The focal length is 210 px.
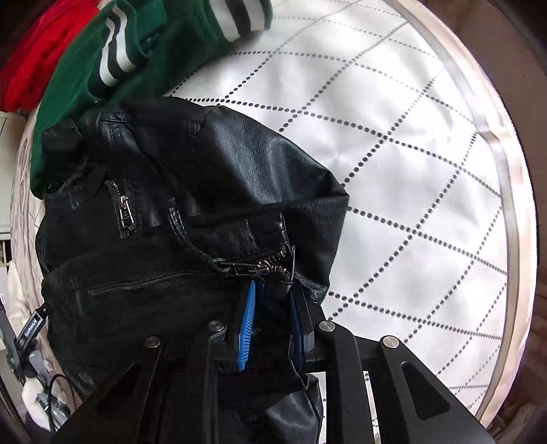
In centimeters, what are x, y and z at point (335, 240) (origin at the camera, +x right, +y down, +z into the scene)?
(3.6, 0.5, 11.5)

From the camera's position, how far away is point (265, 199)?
122 mm

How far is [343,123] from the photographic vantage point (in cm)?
12.7

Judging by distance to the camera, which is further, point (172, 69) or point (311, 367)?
point (172, 69)

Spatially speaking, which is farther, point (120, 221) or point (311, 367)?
point (120, 221)

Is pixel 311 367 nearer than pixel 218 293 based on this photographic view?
Yes

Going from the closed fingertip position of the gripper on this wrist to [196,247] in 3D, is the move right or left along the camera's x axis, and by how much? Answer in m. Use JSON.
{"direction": "left", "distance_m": 0.051}

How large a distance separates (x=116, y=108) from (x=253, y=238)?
16.3cm

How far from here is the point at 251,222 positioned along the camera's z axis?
116 mm

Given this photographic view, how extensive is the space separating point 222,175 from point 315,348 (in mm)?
105

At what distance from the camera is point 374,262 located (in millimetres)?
126

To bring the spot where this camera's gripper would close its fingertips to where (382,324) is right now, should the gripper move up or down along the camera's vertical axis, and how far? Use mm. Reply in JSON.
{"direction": "down", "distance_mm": 31}

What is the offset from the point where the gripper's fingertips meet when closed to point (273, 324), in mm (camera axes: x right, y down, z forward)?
(0, 16, -20)

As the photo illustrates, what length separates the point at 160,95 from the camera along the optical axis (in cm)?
14.6

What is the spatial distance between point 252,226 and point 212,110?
0.080 meters

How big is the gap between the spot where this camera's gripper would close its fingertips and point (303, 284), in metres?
0.022

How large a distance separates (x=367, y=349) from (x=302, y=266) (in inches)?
2.44

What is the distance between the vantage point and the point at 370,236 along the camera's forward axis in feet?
0.415

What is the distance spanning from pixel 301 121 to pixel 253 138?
1.59 inches

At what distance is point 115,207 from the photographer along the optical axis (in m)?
0.153

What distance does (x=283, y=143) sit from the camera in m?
0.121

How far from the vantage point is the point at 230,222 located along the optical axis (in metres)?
0.120

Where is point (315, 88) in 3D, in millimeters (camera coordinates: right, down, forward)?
(32, -107, 129)

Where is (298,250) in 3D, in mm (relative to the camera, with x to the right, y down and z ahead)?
(15, 11, 116)

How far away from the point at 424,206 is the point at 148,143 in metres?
0.205
